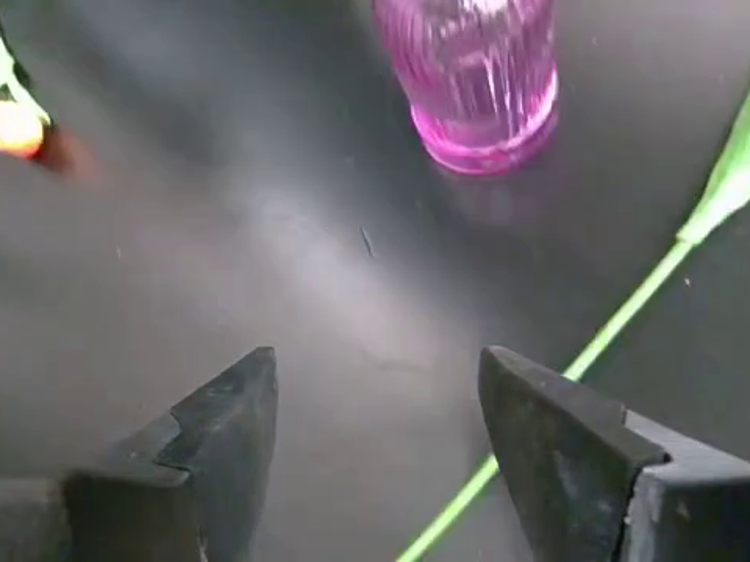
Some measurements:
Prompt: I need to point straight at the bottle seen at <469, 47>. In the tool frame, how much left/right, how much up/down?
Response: 30mm right, then 69mm up

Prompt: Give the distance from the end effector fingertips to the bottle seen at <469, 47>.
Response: 114mm

